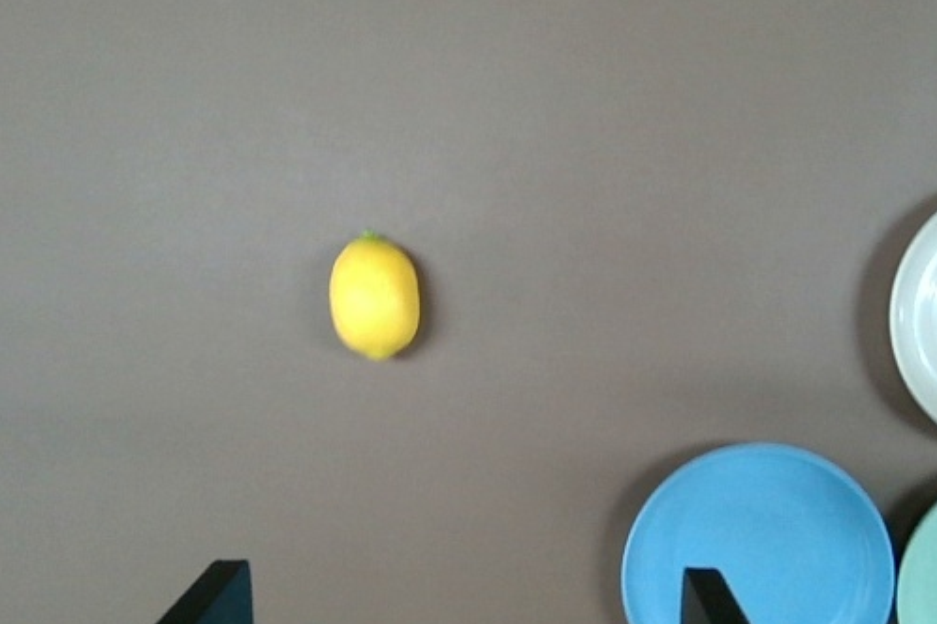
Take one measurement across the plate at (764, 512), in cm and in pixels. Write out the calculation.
Actual span ≈ 19.6 cm
Opposite edges: (622, 577), (891, 549)
Span in the image = √((891 - 622)² + (577 - 549)²) = 270 px
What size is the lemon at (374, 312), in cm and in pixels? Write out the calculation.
Actual span ≈ 9.1 cm
Opposite edges: (374, 234), (374, 359)
Span in the image = 359 - 234 = 125 px
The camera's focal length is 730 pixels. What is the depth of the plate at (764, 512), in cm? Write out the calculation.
Distance from the camera = focal length · actual span / span in the image = 730 · 19.6 / 270 = 53.0 cm
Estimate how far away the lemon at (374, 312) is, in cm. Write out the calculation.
Distance from the camera = focal length · actual span / span in the image = 730 · 9.1 / 125 = 53.1 cm
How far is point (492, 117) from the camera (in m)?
0.548
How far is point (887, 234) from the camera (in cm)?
53.8
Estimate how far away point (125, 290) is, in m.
0.566
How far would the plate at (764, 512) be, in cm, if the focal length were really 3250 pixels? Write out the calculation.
Distance from the camera = focal length · actual span / span in the image = 3250 · 19.6 / 270 = 235.9 cm
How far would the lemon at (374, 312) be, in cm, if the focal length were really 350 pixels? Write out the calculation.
Distance from the camera = focal length · actual span / span in the image = 350 · 9.1 / 125 = 25.5 cm
